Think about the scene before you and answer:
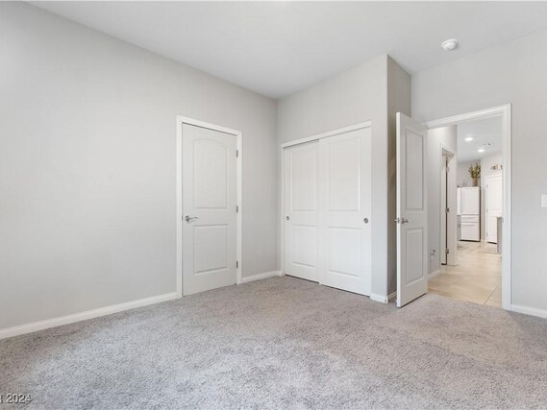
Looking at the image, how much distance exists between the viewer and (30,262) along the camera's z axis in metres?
2.38

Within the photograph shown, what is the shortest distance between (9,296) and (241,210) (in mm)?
2395

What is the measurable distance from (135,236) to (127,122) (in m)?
1.18

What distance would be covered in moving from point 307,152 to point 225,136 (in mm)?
1161

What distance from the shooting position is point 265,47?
9.75 feet

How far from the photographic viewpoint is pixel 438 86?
322 cm

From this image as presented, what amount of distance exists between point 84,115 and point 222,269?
2.24 m

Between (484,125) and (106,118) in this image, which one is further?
(484,125)

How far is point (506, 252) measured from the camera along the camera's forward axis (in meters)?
2.72

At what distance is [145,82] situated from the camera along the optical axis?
3.04 m

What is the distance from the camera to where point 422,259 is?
127 inches

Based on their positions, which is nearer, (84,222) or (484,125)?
(84,222)

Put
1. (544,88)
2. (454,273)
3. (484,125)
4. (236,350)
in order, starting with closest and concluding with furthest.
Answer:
(236,350), (544,88), (454,273), (484,125)

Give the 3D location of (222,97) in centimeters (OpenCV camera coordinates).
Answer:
(-67, -143, 371)

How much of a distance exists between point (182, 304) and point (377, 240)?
2.25m

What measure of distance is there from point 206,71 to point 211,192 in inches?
59.6

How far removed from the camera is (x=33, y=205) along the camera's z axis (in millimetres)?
2401

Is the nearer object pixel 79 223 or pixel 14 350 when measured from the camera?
pixel 14 350

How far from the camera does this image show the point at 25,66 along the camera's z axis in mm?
2381

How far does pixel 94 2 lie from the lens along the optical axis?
7.81 ft

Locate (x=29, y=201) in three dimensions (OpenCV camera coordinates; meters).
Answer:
(-2.02, -0.03, 2.38)

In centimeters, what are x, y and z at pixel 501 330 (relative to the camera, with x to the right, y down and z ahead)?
(190, 105, 224)

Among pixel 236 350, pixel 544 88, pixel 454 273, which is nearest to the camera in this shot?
pixel 236 350
